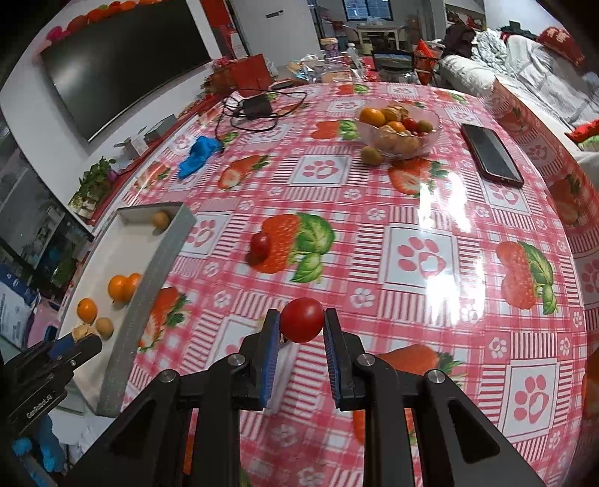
Of the spot at pixel (313, 415) and the spot at pixel (388, 336), the one in front from the camera's view is the spot at pixel (313, 415).
Comparing how far the spot at pixel (212, 395) and the spot at pixel (461, 106) are from the camera, the farther is the spot at pixel (461, 106).
Going straight from the spot at pixel (262, 259) to the spot at pixel (212, 395) covers 6.9 inches.
The range from the camera to the spot at pixel (114, 353) is 6.5 inches.
